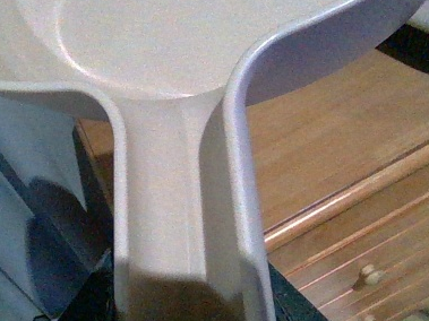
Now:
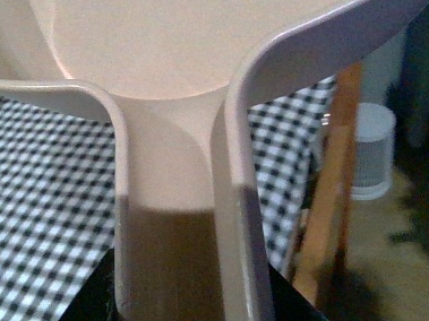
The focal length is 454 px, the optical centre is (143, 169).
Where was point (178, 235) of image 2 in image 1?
moved
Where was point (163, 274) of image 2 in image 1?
moved
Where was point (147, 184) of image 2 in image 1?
moved
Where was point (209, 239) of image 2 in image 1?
moved
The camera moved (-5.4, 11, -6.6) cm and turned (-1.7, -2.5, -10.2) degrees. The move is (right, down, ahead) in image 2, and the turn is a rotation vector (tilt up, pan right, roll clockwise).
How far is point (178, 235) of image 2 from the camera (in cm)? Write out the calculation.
Match in image 1: it moved, so can't triangulate
Depth by eye ≈ 10.1 cm
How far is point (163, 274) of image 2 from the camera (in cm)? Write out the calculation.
Match in image 1: it moved, so can't triangulate
Depth by eye ≈ 9.5 cm
